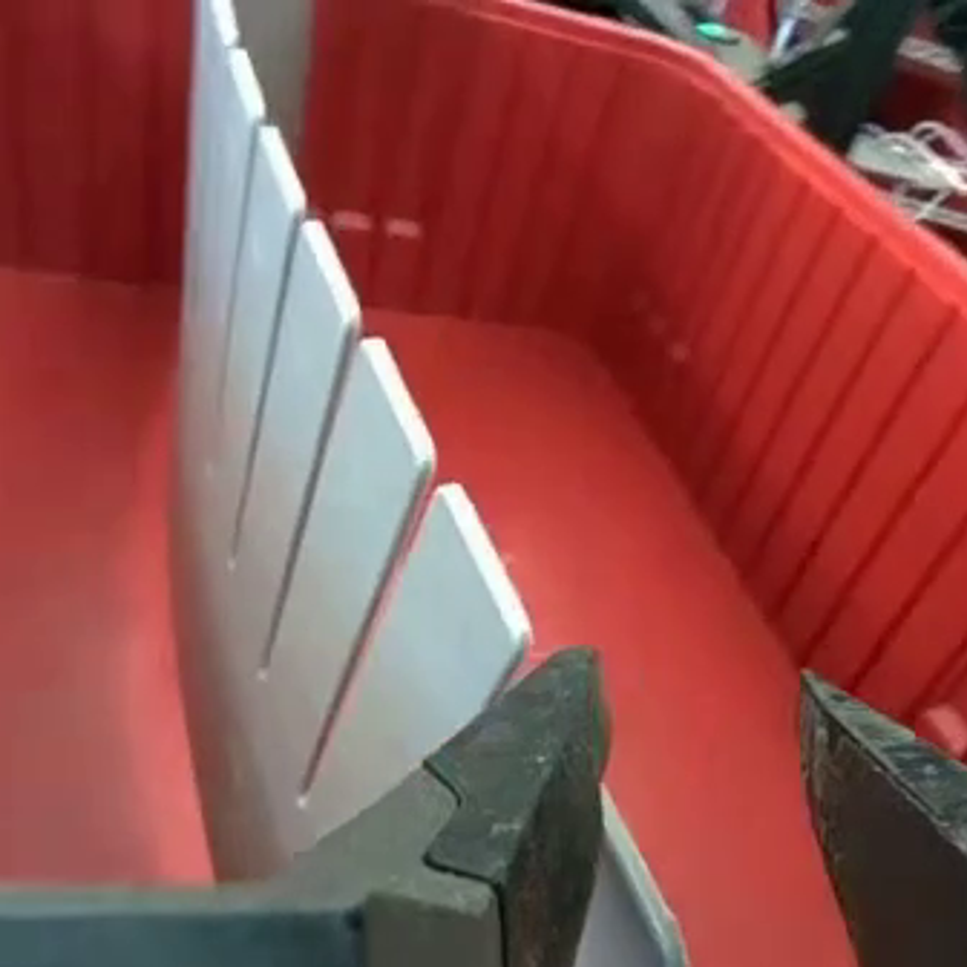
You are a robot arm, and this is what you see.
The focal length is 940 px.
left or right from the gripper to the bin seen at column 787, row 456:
right
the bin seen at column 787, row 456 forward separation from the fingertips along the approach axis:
25.1 centimetres
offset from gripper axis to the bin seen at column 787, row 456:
6.1 centimetres to the right and 4.1 centimetres down
